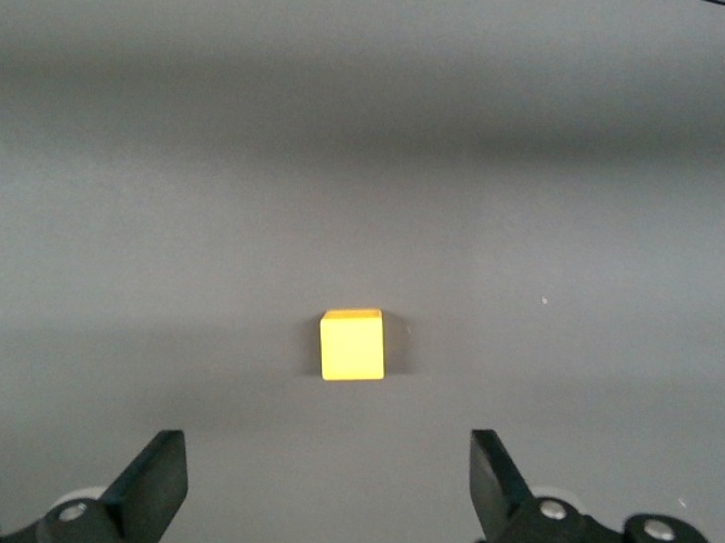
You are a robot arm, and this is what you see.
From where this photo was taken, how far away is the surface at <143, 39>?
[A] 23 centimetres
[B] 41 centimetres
B
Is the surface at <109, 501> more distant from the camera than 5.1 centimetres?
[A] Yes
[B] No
A
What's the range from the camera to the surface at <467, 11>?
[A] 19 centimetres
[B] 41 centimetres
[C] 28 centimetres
B
